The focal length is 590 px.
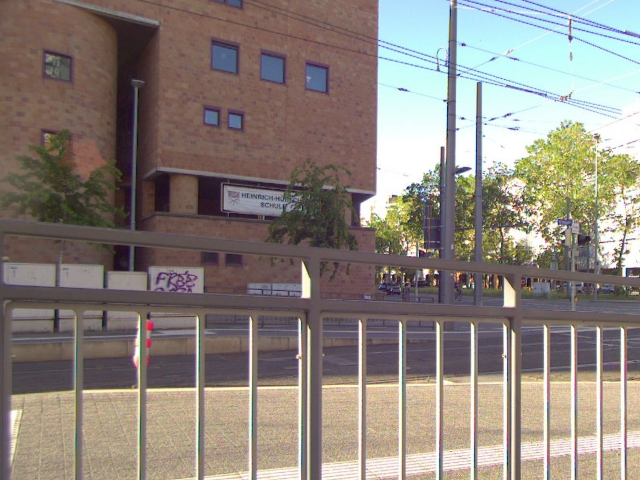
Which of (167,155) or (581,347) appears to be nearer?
(581,347)

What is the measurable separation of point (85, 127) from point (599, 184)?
4959 centimetres

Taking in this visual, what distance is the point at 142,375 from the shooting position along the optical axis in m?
8.36

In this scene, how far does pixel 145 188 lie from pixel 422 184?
45.4m

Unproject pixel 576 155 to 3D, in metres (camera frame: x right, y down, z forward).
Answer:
(27.92, -8.95, 61.95)

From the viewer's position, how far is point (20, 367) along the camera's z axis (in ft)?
31.1

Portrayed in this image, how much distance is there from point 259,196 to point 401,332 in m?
19.1

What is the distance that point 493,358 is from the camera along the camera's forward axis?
32.4ft

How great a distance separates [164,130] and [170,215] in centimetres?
391

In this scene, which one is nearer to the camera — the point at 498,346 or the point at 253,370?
the point at 253,370

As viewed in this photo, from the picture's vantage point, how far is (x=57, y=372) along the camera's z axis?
28.4ft

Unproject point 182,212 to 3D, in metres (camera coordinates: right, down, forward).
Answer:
(-6.48, -1.22, 29.77)

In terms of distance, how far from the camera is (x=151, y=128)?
29882 millimetres

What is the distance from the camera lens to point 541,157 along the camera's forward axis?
68.6m

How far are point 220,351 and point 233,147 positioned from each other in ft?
69.7

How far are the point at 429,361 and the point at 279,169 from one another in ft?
77.6

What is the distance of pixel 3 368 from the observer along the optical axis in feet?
31.2

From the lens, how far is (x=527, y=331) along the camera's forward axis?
15052mm

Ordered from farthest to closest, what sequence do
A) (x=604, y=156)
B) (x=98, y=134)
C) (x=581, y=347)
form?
(x=604, y=156) → (x=98, y=134) → (x=581, y=347)

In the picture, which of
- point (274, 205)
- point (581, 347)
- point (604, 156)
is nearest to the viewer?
point (581, 347)

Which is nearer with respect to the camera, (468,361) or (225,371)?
(225,371)

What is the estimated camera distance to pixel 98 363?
9.71 metres

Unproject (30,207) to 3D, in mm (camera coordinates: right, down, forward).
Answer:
(-10453, -1095, 23374)
